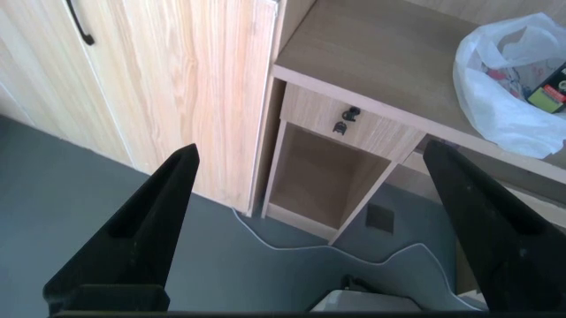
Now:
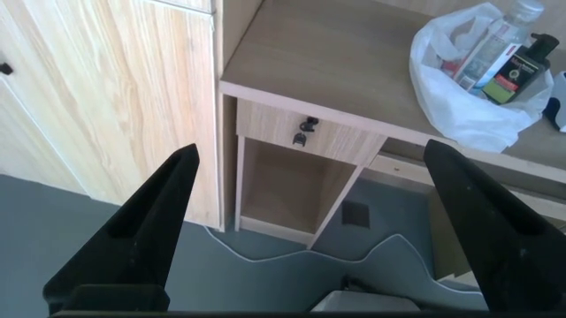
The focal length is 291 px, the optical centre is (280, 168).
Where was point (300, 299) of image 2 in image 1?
[316, 291]
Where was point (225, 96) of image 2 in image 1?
[276, 80]
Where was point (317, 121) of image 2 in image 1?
[358, 111]
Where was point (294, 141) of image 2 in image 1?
[335, 129]
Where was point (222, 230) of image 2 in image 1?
[249, 215]
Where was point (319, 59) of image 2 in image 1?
[367, 55]
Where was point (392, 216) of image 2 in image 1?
[417, 225]
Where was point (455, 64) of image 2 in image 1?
[500, 73]
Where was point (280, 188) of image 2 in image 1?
[309, 182]
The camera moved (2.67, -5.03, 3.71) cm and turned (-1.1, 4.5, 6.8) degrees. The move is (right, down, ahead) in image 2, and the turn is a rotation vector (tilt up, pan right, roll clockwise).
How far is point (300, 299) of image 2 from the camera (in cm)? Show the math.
Match in image 1: (316, 291)
Lens distortion: small
With the camera's turn undone = (316, 291) rotated by (1.1, -4.5, -6.8) degrees = (307, 280)
Parallax in y = 280 − 299 = -19 px
Pixels from centre = 280 − 168 = 112 px
Depth = (focal length × move down − pixels from centre × move ahead) / parallax = (291 × (-5.03) − 112 × 3.71) / (-19) = (-1463.73 − 415.52) / (-19) = -1879.25 / (-19) = 98.9 cm
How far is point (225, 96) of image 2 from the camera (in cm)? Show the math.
Match in image 1: (276, 80)
Lens distortion: small
With the camera's turn undone = (276, 80) rotated by (1.1, -4.5, -6.8) degrees = (242, 76)
Parallax in y = 76 − 96 = -20 px
Pixels from centre = 76 − 168 = -92 px
Depth = (focal length × move down − pixels from centre × move ahead) / parallax = (291 × (-5.03) − (-92) × 3.71) / (-20) = (-1463.73 − (-341.32)) / (-20) = -1122.41 / (-20) = 56.1 cm
